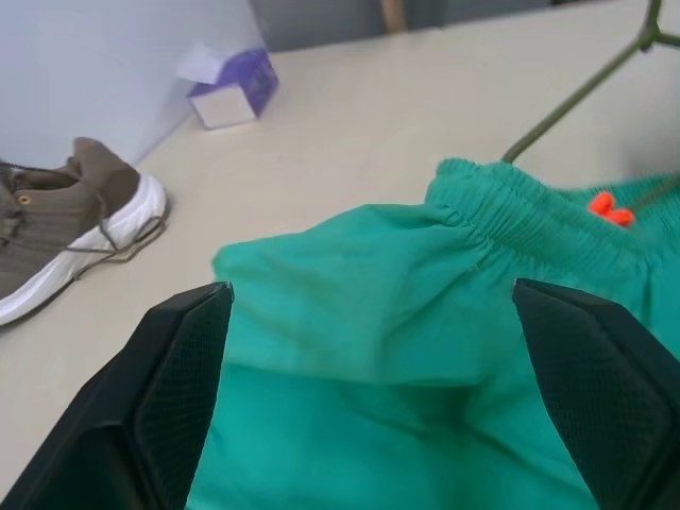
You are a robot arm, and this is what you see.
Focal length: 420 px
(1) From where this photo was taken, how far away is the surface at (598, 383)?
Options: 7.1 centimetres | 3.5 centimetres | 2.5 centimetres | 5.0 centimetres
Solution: 7.1 centimetres
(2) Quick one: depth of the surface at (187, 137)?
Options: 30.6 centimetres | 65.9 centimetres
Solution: 65.9 centimetres
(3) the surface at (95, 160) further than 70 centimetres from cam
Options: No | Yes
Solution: No
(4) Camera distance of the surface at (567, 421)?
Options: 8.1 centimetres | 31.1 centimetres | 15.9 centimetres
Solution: 8.1 centimetres
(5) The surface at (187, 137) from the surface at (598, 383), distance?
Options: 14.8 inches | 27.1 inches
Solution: 27.1 inches
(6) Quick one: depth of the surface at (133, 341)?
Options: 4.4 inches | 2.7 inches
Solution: 2.7 inches
